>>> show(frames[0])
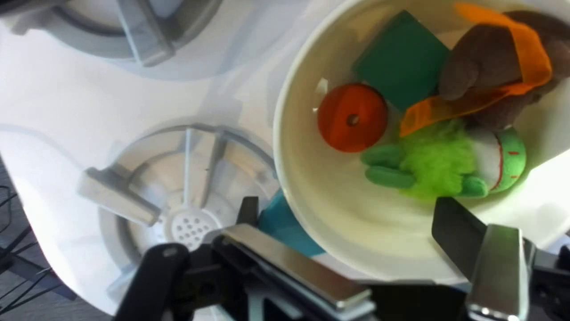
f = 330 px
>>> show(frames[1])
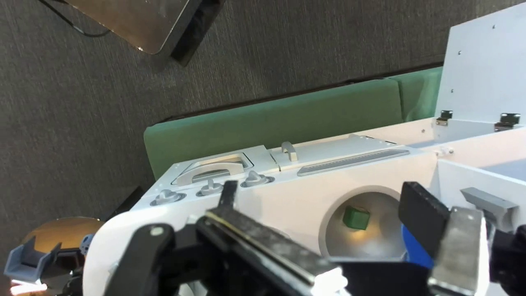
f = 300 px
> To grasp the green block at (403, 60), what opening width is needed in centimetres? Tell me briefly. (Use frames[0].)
The green block at (403, 60): about 3.6 cm.
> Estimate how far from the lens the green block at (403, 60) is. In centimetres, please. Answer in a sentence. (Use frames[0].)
It's 14.9 cm away.
